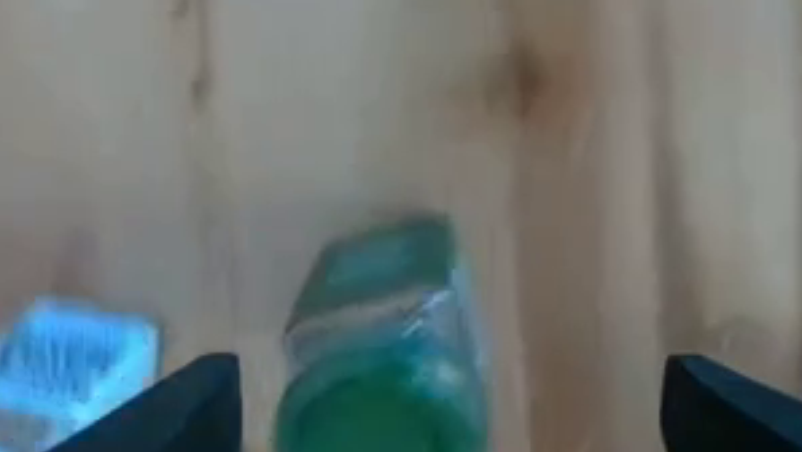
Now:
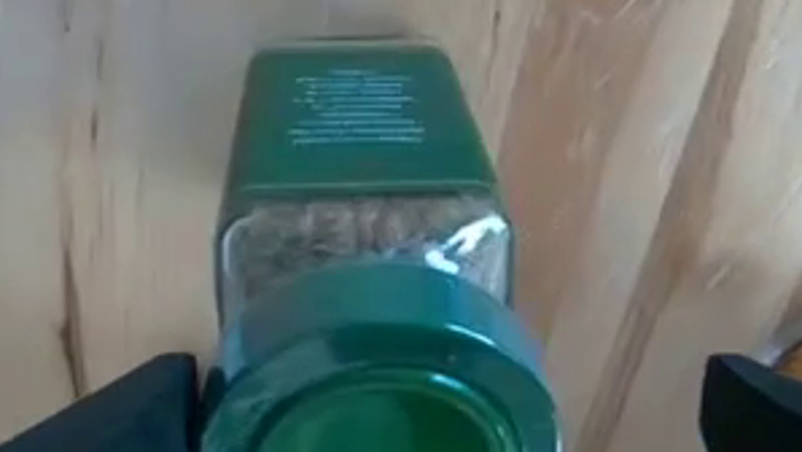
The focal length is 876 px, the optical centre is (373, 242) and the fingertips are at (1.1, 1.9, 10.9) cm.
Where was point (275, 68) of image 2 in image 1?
[333, 251]
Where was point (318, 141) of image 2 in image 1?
[344, 279]
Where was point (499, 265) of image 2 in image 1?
[445, 322]
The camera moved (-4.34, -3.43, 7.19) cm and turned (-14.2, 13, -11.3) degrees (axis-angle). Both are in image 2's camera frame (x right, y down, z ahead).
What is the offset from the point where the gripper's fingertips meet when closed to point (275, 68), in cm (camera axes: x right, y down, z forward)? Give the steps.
In image 1: (333, 251)
Lens distortion: small
Corrected for the turn = (333, 251) rotated by (14.2, -13, 11.3) degrees = (145, -3)
Shift in x = 145 − 275 = -130 px
Pixels from centre = 145 − 373 = -228 px
Depth = (focal length × move right − pixels from centre × move ahead) ÷ shift = (876 × (-4.34) − (-228) × 7.19) ÷ (-130) = (-3801.84 − (-1639.32)) ÷ (-130) = -2162.52 ÷ (-130) = 16.6 cm
Right of the camera = (x − centre x) × depth ÷ focal length = (275 − 373) × 16.6 ÷ 876 = -1.9 cm
Down from the camera = (y − centre y) × depth ÷ focal length = (68 − 242) × 16.6 ÷ 876 = -3.3 cm
Offset = (right, down, depth) − fingertips = (-1.9, -3.3, 16.6) − (1.1, 1.9, 10.9) = (-3.0, -5.2, 5.7) cm
Is that point where the fingertips would close? no
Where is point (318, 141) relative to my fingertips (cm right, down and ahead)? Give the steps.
In image 1: (344, 279)
Lens distortion: small
Corrected for the turn = (344, 279) rotated by (14.2, -13, 11.3) degrees = (152, 30)
Shift in x = 152 − 318 = -166 px
Pixels from centre = 152 − 373 = -221 px
Depth = (focal length × move right − pixels from centre × move ahead) ÷ shift = (876 × (-4.34) − (-221) × 7.19) ÷ (-166) = (-3801.84 − (-1588.99)) ÷ (-166) = -2212.85 ÷ (-166) = 13.3 cm
Right of the camera = (x − centre x) × depth ÷ focal length = (318 − 373) × 13.3 ÷ 876 = -0.8 cm
Down from the camera = (y − centre y) × depth ÷ focal length = (141 − 242) × 13.3 ÷ 876 = -1.5 cm
Offset = (right, down, depth) − fingertips = (-0.8, -1.5, 13.3) − (1.1, 1.9, 10.9) = (-1.9, -3.4, 2.4) cm
Is that point where the fingertips would close? no
